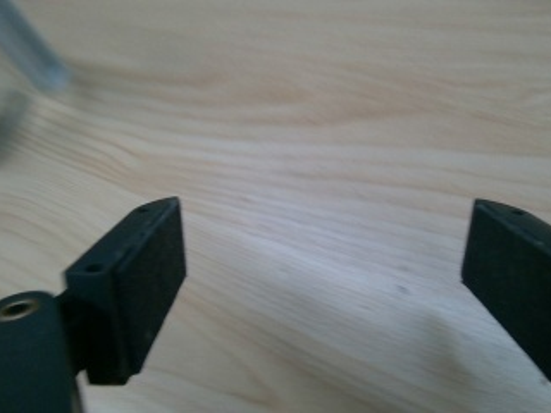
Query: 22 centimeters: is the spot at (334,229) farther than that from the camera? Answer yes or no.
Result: no
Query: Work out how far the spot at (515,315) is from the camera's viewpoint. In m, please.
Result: around 0.08 meters
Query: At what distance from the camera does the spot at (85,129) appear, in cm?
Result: around 23 centimeters
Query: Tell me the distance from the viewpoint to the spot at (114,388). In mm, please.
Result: around 133 millimeters
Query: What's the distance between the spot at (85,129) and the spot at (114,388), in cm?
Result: around 16 centimeters
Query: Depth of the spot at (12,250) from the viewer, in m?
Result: around 0.18 meters
